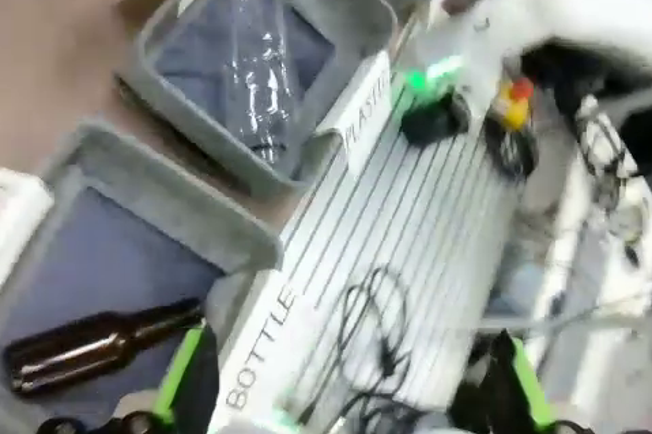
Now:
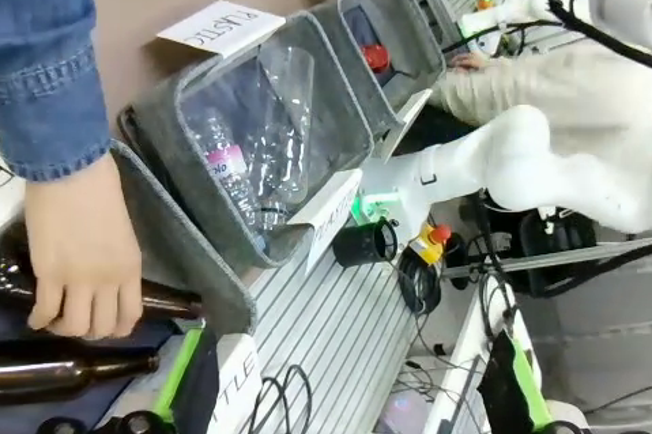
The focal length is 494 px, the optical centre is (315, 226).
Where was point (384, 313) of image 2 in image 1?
[476, 189]
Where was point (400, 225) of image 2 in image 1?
[473, 89]
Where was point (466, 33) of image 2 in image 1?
out of view
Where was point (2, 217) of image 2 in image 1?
[3, 230]
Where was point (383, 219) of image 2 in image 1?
[451, 88]
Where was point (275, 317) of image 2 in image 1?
[350, 223]
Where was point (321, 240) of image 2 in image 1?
[359, 140]
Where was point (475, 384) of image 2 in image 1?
[587, 247]
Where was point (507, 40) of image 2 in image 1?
out of view
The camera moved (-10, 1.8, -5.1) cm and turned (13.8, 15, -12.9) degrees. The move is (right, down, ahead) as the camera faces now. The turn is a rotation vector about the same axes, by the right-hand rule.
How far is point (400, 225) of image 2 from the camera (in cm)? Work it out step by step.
In image 1: (473, 89)
Lens distortion: too large to triangulate
Estimated depth ≈ 105.0 cm
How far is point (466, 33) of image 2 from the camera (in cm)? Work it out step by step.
In image 1: out of view, so can't triangulate
Estimated depth ≈ 173.4 cm
